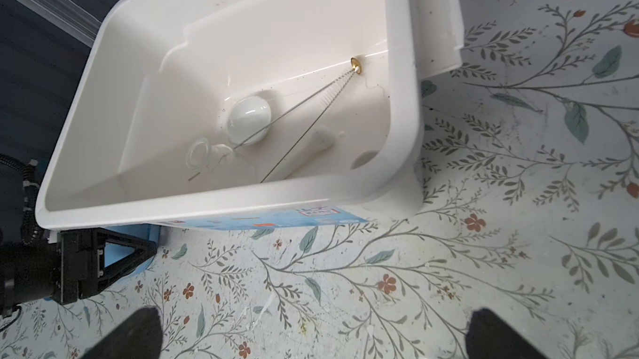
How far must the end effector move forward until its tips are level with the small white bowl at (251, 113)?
13 inches
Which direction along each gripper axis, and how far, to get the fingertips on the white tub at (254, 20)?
left 2 inches; up 2 inches; forward 12 inches
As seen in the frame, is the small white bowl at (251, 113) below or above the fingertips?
above
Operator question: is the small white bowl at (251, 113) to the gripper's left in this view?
yes
